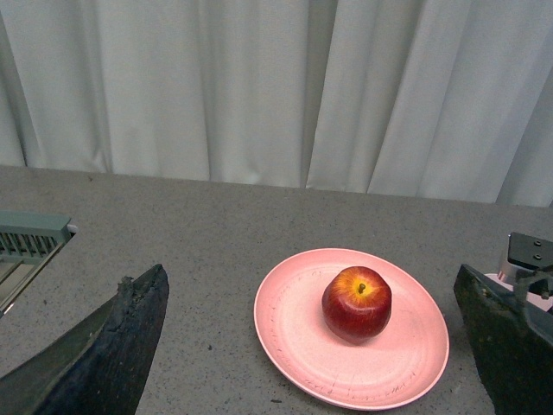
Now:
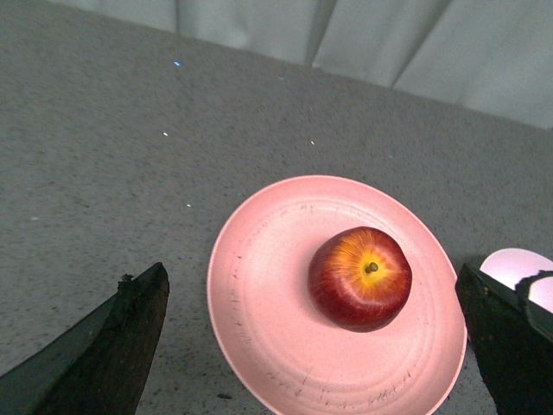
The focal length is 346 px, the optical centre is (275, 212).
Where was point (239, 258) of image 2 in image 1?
[273, 308]
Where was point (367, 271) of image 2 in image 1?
[360, 291]
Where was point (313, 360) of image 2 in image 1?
[337, 370]
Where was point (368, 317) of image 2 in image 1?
[365, 318]
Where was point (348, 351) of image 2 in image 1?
[363, 362]
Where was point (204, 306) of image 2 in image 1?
[253, 343]
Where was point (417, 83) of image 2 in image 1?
[383, 186]
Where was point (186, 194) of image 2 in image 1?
[230, 275]
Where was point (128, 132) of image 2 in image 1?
[186, 243]
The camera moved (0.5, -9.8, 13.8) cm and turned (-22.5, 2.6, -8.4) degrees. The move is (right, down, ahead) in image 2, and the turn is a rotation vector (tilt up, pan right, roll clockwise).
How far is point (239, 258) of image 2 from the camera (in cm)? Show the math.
Same point in image 1: (273, 308)
Lens distortion: small
Corrected for the turn = (273, 308) rotated by (22.5, -2.6, 8.4) degrees = (254, 168)
Shift in y = 168 - 258 = -90 px
Pixels from centre = 168 - 212 = -44 px
Depth = (focal length * move down - pixels from centre * move ahead) / shift = (346 * (-9.8) - (-44) * 13.8) / (-90) = (-3390.8 - (-607.2)) / (-90) = -2783.6 / (-90) = 30.9 cm
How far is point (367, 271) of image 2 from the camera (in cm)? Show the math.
Same point in image 1: (360, 291)
Lens distortion: small
Corrected for the turn = (360, 291) rotated by (22.5, -2.6, 8.4) degrees = (340, 164)
Shift in y = 164 - 271 = -107 px
Pixels from centre = 164 - 212 = -48 px
Depth = (focal length * move down - pixels from centre * move ahead) / shift = (346 * (-9.8) - (-48) * 13.8) / (-107) = (-3390.8 - (-662.4)) / (-107) = -2728.4 / (-107) = 25.5 cm
